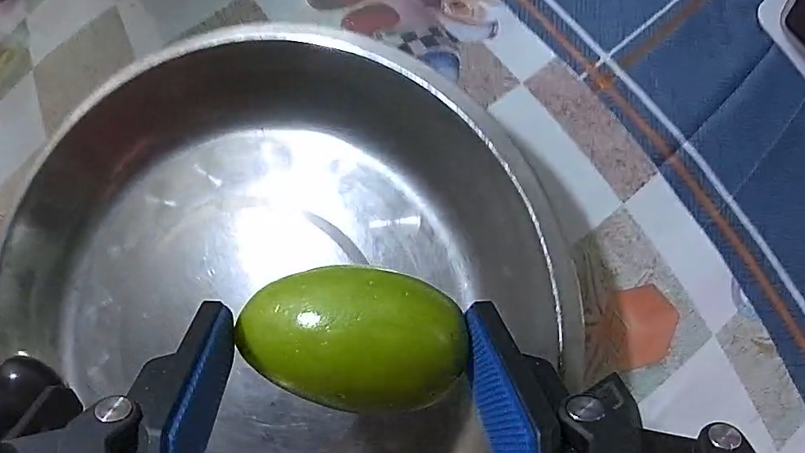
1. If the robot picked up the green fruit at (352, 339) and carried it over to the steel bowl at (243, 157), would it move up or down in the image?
up
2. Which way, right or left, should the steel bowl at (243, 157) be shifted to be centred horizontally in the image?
right
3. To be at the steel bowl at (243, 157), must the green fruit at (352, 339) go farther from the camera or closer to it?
farther
